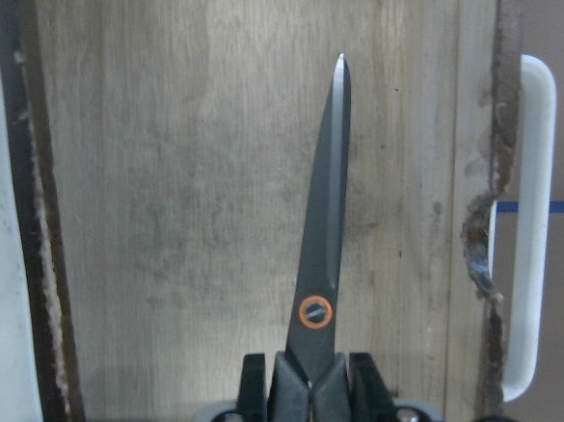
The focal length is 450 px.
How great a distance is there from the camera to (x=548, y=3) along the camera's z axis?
1.138 feet

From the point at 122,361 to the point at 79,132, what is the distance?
122 mm

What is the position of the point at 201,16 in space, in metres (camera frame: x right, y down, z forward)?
(-0.040, -0.096, 0.222)

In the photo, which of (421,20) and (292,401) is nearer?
(292,401)

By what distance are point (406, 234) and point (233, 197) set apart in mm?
94

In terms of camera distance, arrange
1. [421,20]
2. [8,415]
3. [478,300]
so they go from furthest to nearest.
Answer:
[421,20] > [478,300] > [8,415]

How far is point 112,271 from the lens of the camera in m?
0.23

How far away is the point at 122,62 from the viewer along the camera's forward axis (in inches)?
8.69

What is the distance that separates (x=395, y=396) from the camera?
0.25 m

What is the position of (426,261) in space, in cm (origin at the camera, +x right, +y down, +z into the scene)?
(6.9, 2.4, 21.5)

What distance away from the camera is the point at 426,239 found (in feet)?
0.70

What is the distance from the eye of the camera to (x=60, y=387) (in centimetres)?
15.0

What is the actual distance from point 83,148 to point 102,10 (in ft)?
0.22

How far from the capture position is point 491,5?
17.3cm

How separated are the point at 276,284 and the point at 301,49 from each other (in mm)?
123

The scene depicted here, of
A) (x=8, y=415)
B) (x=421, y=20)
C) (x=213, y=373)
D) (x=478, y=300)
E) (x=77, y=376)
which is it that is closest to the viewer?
(x=8, y=415)

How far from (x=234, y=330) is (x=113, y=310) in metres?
0.07

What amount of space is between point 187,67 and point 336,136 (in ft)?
0.37

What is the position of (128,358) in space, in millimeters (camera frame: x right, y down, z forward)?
(-82, 79, 237)

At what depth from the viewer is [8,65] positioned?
13.5cm

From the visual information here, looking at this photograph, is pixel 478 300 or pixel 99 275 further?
pixel 99 275

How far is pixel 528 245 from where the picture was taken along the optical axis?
8.47 inches

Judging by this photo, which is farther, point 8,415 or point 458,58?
point 458,58
